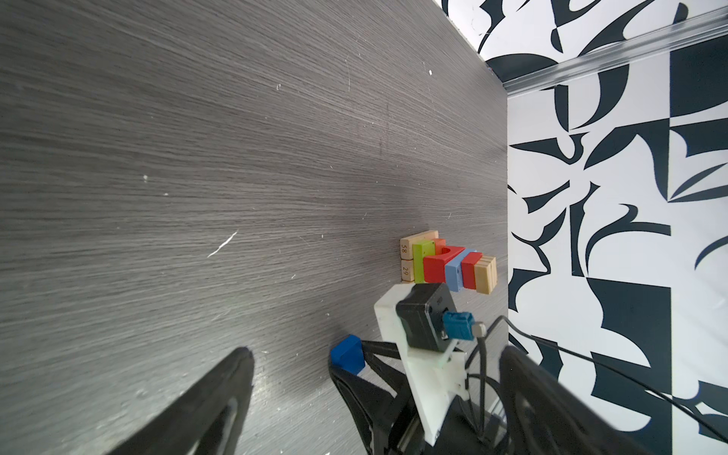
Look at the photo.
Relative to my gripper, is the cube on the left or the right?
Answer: Left
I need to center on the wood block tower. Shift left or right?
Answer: Right
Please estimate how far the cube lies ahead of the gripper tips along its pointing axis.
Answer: 10.1 centimetres
